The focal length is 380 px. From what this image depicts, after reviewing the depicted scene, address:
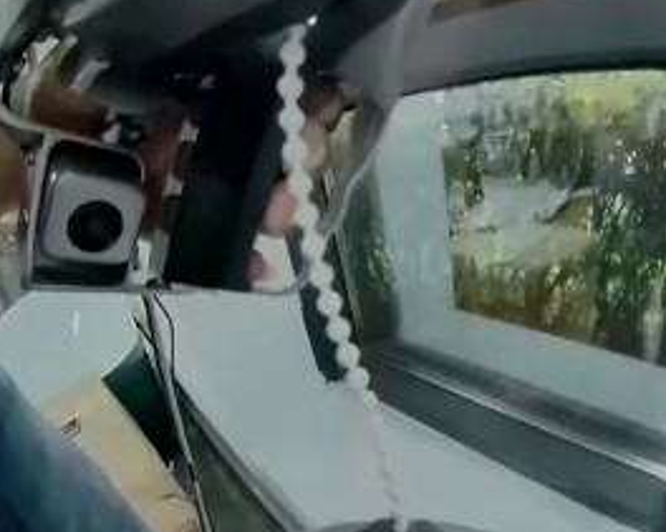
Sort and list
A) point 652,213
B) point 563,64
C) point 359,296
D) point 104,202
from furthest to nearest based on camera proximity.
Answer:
1. point 359,296
2. point 652,213
3. point 563,64
4. point 104,202

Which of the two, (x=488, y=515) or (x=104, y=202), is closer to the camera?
(x=104, y=202)

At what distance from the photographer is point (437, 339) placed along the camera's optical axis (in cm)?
86.2

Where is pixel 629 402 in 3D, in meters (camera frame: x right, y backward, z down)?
(0.503, -0.497, 0.221)

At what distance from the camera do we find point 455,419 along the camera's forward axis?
0.631m

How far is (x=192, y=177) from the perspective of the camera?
0.135 meters

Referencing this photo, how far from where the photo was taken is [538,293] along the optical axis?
618 millimetres

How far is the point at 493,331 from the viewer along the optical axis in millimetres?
724

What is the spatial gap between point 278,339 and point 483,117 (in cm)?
58.4

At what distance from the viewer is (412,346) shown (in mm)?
885

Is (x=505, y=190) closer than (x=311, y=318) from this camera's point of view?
Yes

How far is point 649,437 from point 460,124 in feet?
2.081

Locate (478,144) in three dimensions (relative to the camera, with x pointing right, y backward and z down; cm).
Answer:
(24.7, -63.6, -22.0)

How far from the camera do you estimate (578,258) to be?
0.537 metres

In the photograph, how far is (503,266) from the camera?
26.24 inches

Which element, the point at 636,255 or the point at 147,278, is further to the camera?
the point at 636,255

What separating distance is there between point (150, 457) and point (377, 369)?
0.516 metres

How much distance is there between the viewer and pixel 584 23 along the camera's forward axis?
27.4 cm

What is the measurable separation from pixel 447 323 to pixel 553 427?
1.130 feet

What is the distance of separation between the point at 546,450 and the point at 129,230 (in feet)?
2.066

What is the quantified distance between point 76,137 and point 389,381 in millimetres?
759

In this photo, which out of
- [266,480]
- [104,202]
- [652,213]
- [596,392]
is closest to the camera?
[104,202]

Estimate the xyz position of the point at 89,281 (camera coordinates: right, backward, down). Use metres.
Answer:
(-0.090, -0.134, 0.003)
